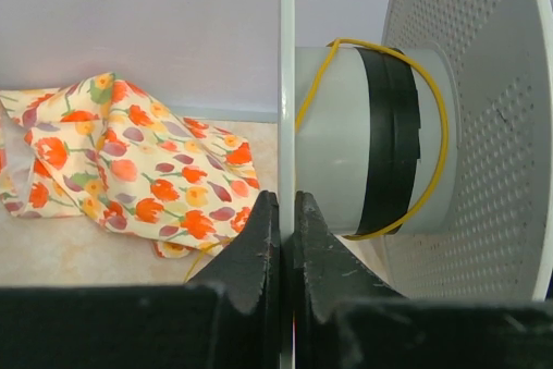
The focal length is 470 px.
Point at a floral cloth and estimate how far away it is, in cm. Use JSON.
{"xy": [97, 157], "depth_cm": 57.4}
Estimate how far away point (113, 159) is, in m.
0.56
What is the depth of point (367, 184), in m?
0.17
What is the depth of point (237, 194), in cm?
63.2
